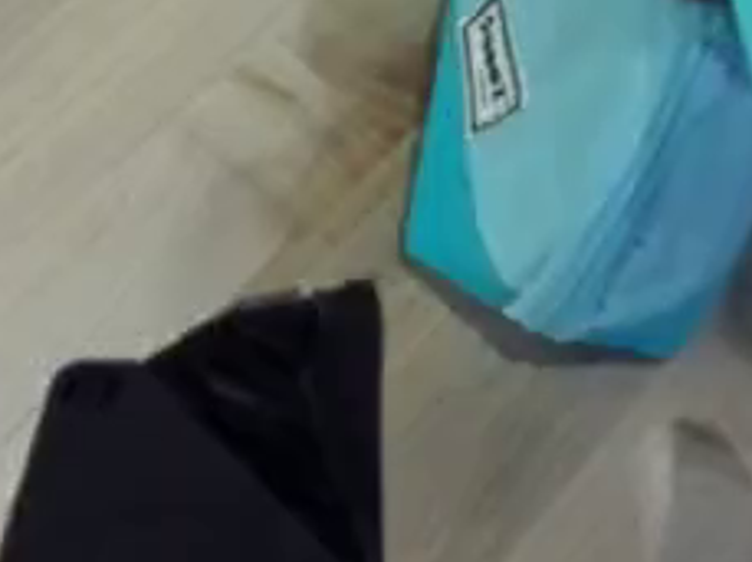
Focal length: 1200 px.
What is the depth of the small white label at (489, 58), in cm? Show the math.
Physical span ≈ 3.0 cm
Edge pixels: (482, 6), (499, 120)
Span in the image = √((499 − 482)² + (120 − 6)²) = 115 px
Distance from the camera = focal length × physical span / span in the image = 1200 × 3.0 / 115 = 31.3 cm
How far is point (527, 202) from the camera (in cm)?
27.3
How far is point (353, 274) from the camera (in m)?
0.304
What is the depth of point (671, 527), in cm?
29.4
